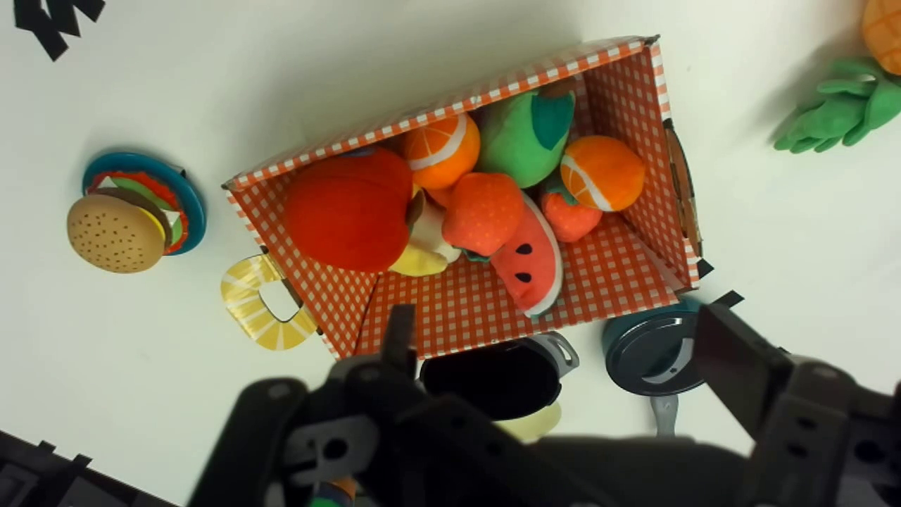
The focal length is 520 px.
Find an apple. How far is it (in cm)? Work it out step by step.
Position in the image: (346, 211)
Edges: (283, 204), (405, 212)
Span in the image = √((405 - 283)² + (212 - 204)²) = 122 px
Real span ≈ 7.3 cm
Distance = focal length × real span / span in the image = 520 × 7.3 / 122 = 31.1 cm
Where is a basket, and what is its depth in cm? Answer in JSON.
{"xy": [429, 306], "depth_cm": 43.3}
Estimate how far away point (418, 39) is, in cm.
36.1
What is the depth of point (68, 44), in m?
0.362
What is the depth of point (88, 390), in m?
0.576
